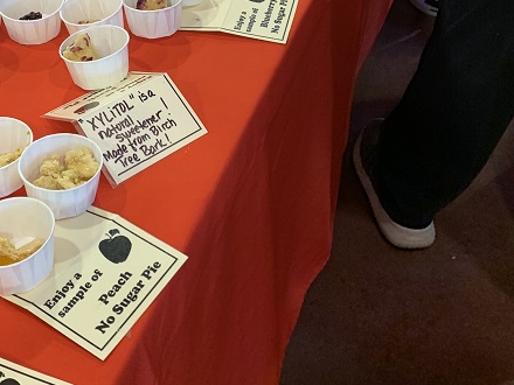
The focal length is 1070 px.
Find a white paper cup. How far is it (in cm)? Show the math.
Location: (19, 230)
Edge pixels: (2, 295), (23, 197)
Size in the image = sqrt((23 - 2)**2 + (295 - 197)**2) = 100 px
Real size ~ 6.1 cm
Distance = focal length * real size / size in the image = 1070 * 6.1 / 100 = 65.3 cm
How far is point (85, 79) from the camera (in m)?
0.72
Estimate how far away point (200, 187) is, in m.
0.68
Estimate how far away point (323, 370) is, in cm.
93.3
